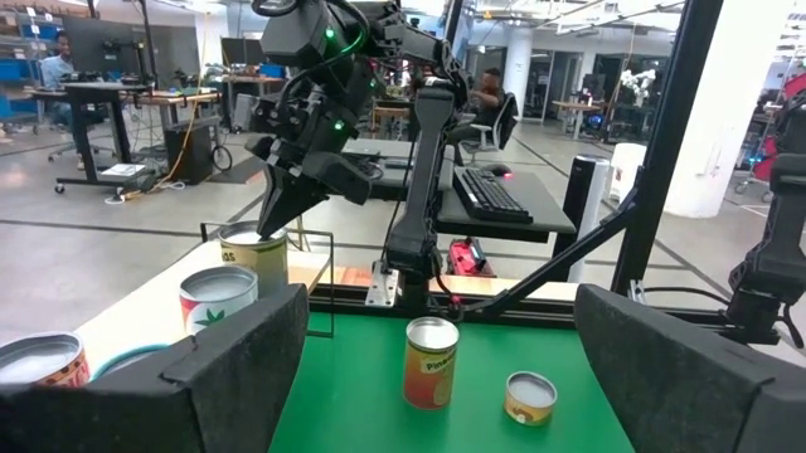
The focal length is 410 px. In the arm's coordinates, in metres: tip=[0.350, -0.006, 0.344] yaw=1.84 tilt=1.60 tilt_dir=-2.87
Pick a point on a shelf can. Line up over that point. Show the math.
Shelf can: at (253, 256)
Going straight down, the gripper lands: below the picture
Offset right in the picture ≈ -0.152 m
Offset up in the picture ≈ 0.270 m
Picture right, in the arm's axes = (cos(yaw), sin(yaw)) = (cos(1.84), sin(1.84)) = (-0.266, 0.964)
Picture up, in the arm's axes = (-sin(yaw), cos(yaw)) = (-0.964, -0.266)
Move = offset right × picture right + offset up × picture up = -0.152 × (-0.266, 0.964) + 0.270 × (-0.964, -0.266) = (-0.220, -0.218) m
Target = tip + move = (0.350, -0.006) + (-0.220, -0.218) = (0.130, -0.224) m
Distance to move = √((-0.220)² + (-0.218)²) = 0.310 m
Lined up before moving (within 0.02 m)? 0.310 ≥ 0.02, so no
